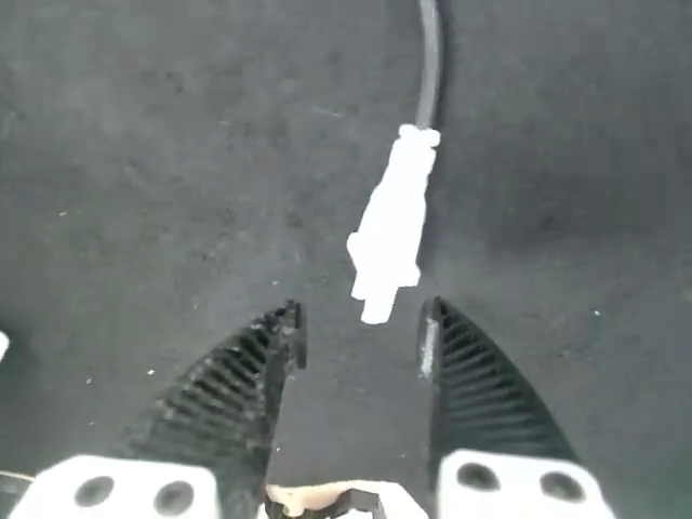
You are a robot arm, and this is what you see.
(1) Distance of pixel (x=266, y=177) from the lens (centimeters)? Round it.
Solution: 14cm
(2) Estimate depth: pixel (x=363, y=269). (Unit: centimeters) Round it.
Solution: 13cm
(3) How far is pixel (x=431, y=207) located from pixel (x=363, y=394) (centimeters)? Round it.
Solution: 8cm
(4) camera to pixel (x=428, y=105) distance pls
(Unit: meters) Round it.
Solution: 0.12m
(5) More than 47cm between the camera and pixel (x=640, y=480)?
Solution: nope
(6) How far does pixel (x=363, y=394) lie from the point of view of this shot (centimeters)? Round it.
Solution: 18cm
